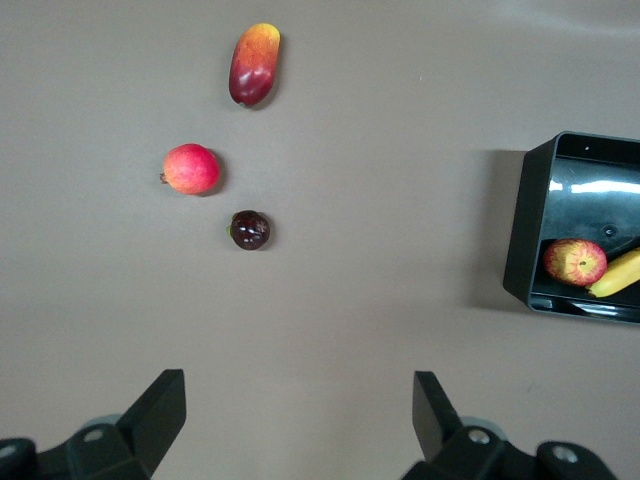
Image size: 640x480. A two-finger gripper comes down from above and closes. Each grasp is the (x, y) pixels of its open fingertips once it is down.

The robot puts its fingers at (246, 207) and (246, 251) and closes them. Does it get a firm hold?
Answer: Yes

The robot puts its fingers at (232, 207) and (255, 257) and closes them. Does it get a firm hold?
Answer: Yes

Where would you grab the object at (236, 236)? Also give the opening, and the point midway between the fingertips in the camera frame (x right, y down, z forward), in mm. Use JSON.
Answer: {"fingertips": [[246, 204], [257, 254]], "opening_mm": 80, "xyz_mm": [-111, -23, 603]}

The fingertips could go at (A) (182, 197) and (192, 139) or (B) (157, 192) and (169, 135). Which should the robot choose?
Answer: A

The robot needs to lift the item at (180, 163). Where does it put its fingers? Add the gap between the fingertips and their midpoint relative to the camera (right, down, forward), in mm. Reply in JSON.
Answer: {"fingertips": [[186, 198], [201, 141]], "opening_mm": 90, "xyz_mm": [-196, -113, 588]}

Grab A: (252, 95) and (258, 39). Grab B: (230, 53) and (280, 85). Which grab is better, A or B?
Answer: B

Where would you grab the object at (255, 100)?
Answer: [[228, 61], [282, 72]]

